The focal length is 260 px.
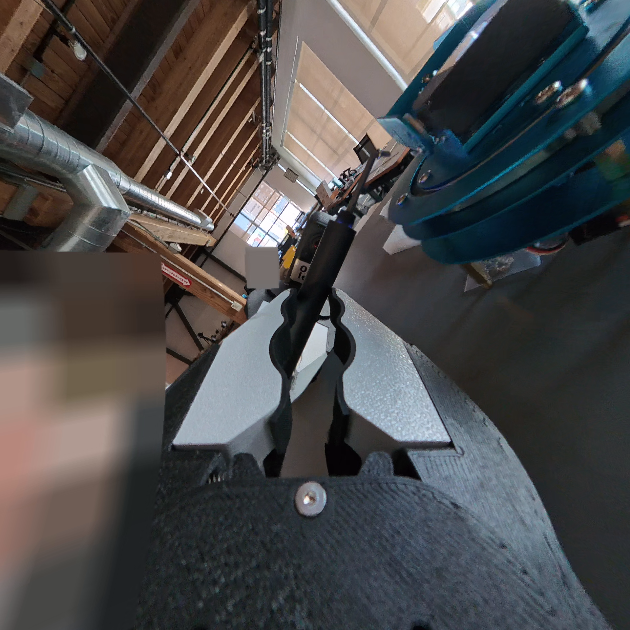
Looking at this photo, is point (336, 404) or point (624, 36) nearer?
point (624, 36)

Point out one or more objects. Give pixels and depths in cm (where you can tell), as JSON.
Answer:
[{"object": "blue round mechanical assembly", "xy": [511, 170]}, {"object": "silver duct", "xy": [85, 170], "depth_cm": 218.1}]

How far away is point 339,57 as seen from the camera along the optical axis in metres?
4.242

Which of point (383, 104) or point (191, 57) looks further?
point (383, 104)

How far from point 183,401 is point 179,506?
0.029 metres

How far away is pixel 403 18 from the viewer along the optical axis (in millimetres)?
3324

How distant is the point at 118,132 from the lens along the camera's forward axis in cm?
329.6

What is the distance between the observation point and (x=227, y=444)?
0.208 feet

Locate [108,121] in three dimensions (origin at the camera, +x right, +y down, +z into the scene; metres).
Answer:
(-2.026, -1.898, 2.593)

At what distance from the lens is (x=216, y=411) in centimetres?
7.1

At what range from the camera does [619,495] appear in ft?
0.246

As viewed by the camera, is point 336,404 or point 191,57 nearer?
point 336,404

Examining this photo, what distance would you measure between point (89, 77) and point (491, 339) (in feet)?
13.002

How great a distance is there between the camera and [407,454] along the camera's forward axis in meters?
0.062

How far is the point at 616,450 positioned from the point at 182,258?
374.3 cm

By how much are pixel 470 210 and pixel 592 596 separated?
0.390 ft

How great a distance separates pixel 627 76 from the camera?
61mm

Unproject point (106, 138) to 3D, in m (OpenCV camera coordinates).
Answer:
(-2.111, -1.780, 2.672)
